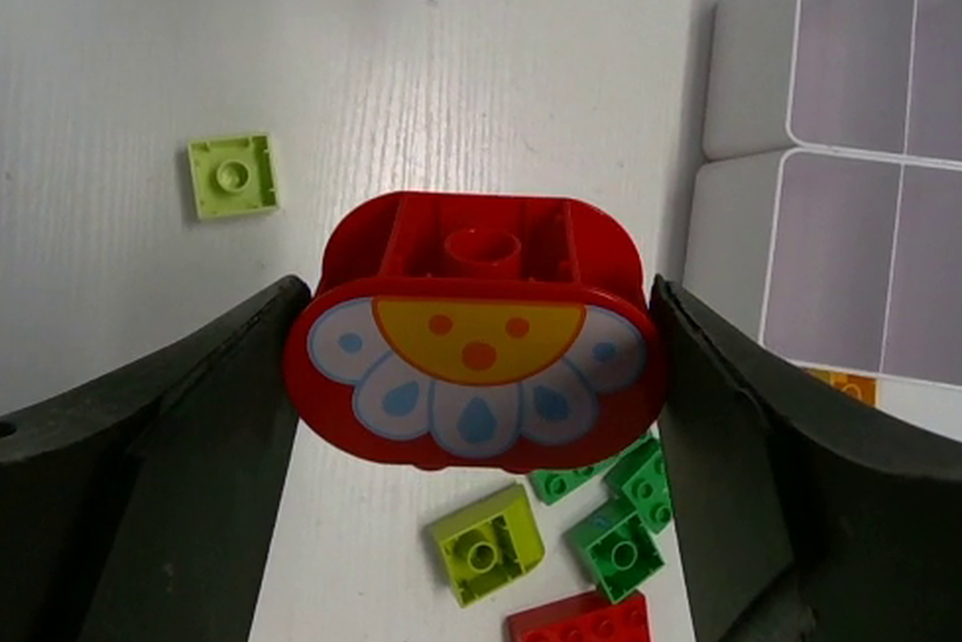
1. How wide is the green brick @ column 488, row 542, for grasping purposes? Answer in cm. Reply in plain English.
My estimate is 4.3 cm.
